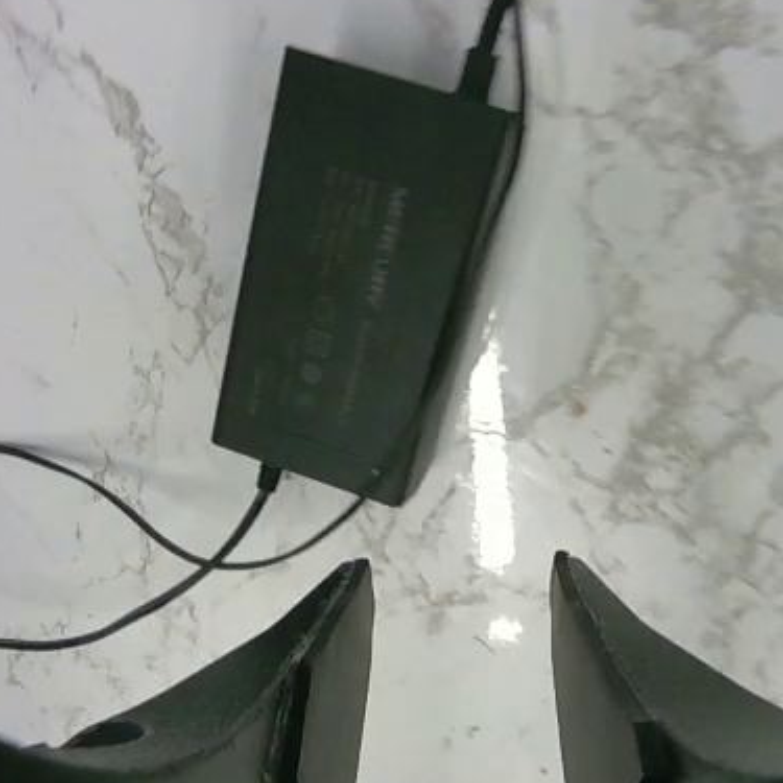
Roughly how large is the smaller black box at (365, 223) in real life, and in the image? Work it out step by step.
True span: about 10.2 cm
Endpoints: (303, 473), (401, 82)
Span in pixels = sqrt((401 - 303)^2 + (473 - 82)^2) = 403 px
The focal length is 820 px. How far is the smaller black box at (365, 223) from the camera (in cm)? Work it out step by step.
Depth = focal length * true span / span in pixels = 820 * 10.2 / 403 = 20.8 cm
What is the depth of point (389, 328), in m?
0.210
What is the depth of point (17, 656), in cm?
31.5
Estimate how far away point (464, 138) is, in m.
0.194
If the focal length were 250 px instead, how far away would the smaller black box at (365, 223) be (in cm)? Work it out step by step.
Depth = focal length * true span / span in pixels = 250 * 10.2 / 403 = 6.3 cm
